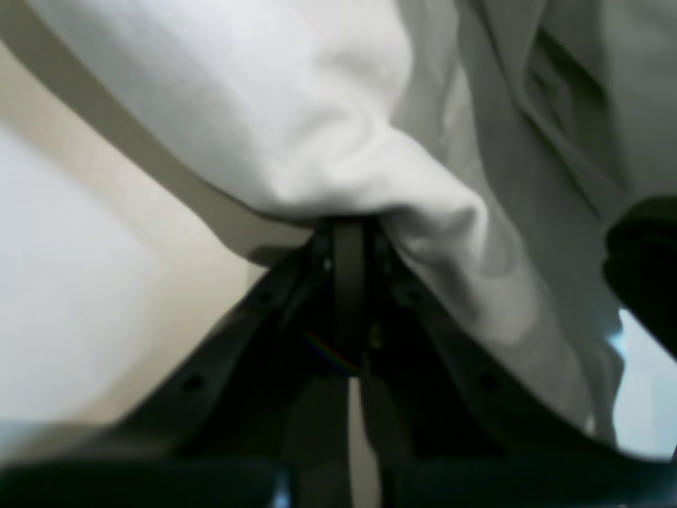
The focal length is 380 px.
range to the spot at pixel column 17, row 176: 0.085 meters
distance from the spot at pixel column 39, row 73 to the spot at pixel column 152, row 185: 0.034 meters
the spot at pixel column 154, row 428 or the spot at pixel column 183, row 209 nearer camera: The spot at pixel column 154, row 428
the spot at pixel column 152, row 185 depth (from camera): 0.098 meters
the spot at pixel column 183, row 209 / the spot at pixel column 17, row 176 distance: 0.035 meters
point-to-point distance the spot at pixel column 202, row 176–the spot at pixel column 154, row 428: 0.066 meters
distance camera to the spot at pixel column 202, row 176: 0.101 meters
